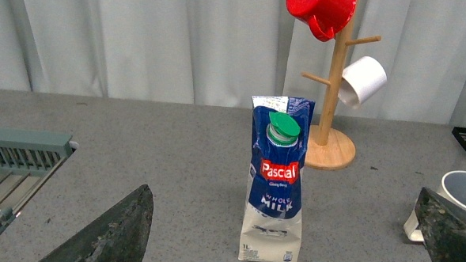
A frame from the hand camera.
**What does the arm have to do, in the gripper's frame, to bring its fingertips to the red mug @ (324, 3)?**
Roughly 8.4 centimeters to the right, 1.9 centimeters up and 35.8 centimeters forward.

